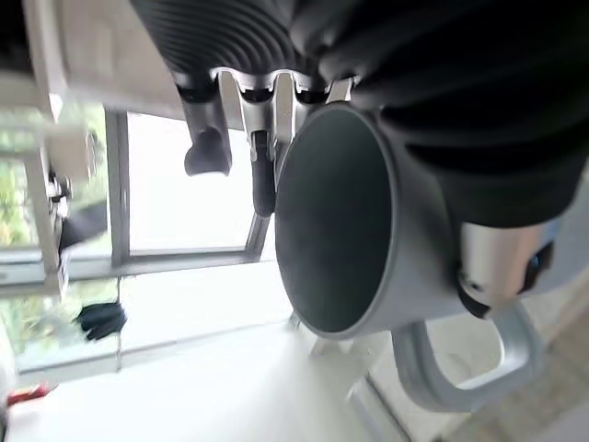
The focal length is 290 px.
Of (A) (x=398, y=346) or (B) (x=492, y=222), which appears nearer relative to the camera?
(B) (x=492, y=222)

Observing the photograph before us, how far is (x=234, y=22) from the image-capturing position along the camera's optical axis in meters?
0.085

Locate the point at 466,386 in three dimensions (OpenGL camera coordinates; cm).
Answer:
(6.5, -5.8, -11.3)

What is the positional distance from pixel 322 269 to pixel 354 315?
1.20 inches

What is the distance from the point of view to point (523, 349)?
0.111m

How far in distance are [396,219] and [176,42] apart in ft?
0.294

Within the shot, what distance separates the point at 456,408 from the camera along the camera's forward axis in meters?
0.109

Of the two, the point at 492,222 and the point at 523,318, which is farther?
the point at 523,318

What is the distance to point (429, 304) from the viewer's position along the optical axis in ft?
0.294

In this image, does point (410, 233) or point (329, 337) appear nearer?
point (410, 233)

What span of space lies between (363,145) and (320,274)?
6.0 cm

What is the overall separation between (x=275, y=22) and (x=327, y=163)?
5.5cm

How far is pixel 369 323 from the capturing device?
3.66 inches

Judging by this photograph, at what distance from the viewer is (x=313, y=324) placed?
0.119 m

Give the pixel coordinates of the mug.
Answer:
(368, 240)

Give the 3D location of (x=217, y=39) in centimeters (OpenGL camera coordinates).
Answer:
(-2.6, 6.2, -9.1)

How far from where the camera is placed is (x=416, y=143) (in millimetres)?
58

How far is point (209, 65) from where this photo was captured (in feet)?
0.342
